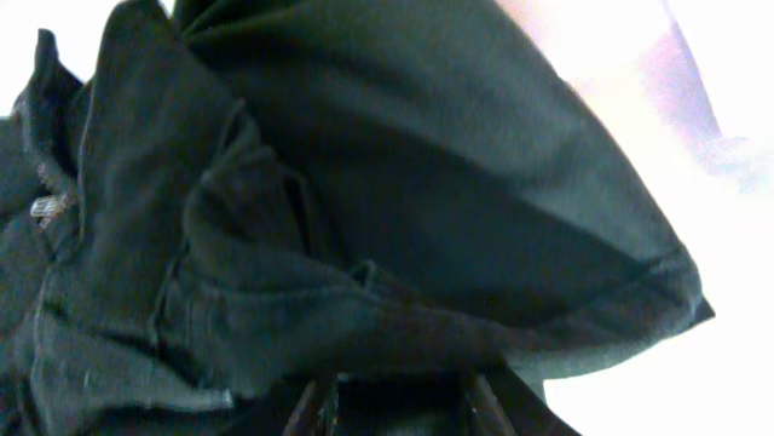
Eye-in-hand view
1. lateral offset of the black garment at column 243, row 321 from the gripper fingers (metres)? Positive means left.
0.035
